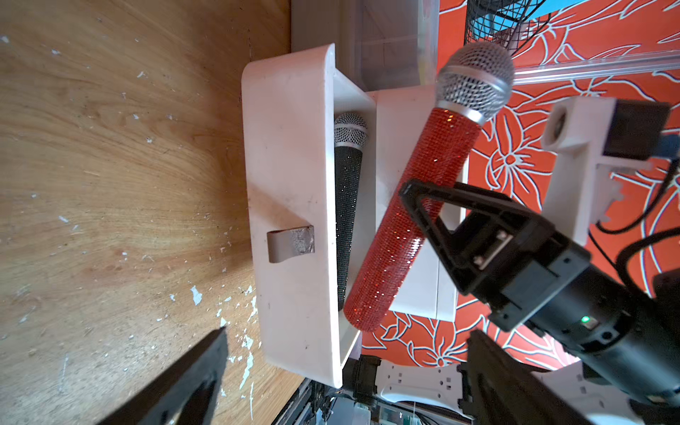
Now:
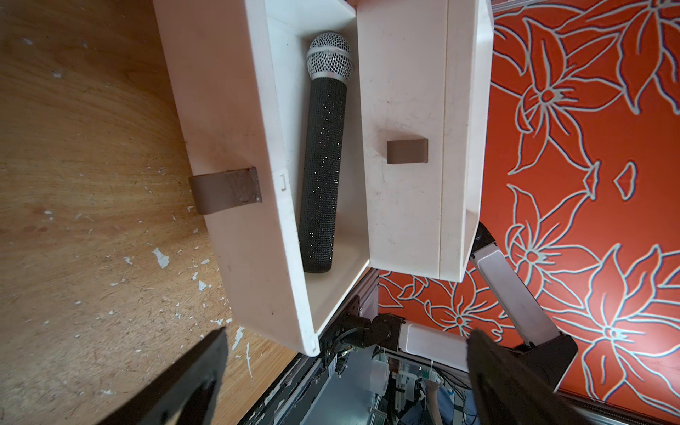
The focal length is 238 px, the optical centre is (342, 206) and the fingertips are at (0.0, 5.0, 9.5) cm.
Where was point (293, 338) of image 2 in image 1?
[324, 370]
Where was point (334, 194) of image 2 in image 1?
[349, 241]
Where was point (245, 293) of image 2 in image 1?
[281, 329]
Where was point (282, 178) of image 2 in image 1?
[332, 235]
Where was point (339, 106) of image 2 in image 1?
[357, 169]
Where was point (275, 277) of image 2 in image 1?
[316, 315]
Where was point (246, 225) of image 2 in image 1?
[296, 270]
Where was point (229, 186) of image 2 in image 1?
[294, 240]
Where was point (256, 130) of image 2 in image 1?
[319, 199]
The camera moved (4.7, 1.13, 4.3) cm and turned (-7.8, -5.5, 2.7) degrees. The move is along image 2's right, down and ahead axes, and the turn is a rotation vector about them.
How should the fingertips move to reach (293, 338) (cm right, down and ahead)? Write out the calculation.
Match in image 1: (324, 370)
Lens distortion: small
Corrected for the turn = (324, 370) rotated by (7.8, 5.5, -2.7) degrees = (354, 326)
Parallax in x = 354 − 293 = 61 px
Pixels from centre = 354 − 342 = 12 px
Depth = (focal length × move right − pixels from centre × move ahead) / parallax = (238 × 4.7 − 12 × 4.3) / 61 = (1118.6 − 51.6) / 61 = 1067 / 61 = 17.5 cm
Right of the camera ≈ -3.6 cm
Down from the camera ≈ 9.1 cm
Offset = (right, down, depth) − fingertips = (-3.6, 9.1, 17.5) − (0.0, 5.0, 9.5) = (-3.6, 4.1, 8.0) cm
Between the fingers? no
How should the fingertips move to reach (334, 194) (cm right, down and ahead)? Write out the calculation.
Match in image 1: (349, 241)
Lens distortion: small
Corrected for the turn = (349, 241) rotated by (7.8, 5.5, -2.7) degrees = (373, 208)
Parallax in x = 373 − 334 = 39 px
Pixels from centre = 373 − 342 = 31 px
Depth = (focal length × move right − pixels from centre × move ahead) / parallax = (238 × 4.7 − 31 × 4.3) / 39 = (1118.6 − 133.3) / 39 = 985.3 / 39 = 25.3 cm
Right of the camera ≈ -0.9 cm
Down from the camera ≈ -1.1 cm
Offset = (right, down, depth) − fingertips = (-0.9, -1.1, 25.3) − (0.0, 5.0, 9.5) = (-0.9, -6.1, 15.8) cm
Between the fingers? no
